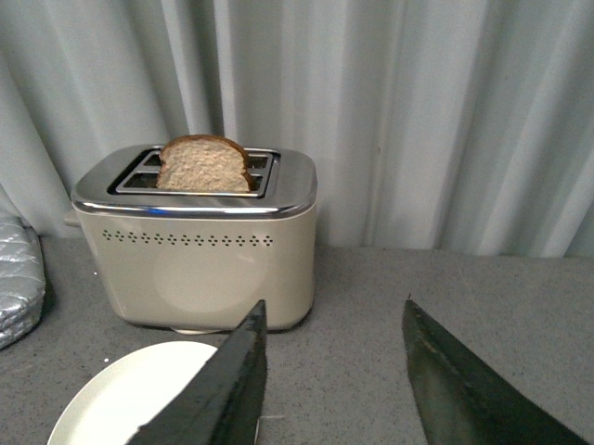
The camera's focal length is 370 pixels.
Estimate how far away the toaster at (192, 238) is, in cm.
38.5
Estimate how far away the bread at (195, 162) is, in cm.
40.1
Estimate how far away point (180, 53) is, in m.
0.467
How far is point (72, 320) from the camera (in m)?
0.467
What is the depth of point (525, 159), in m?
0.514
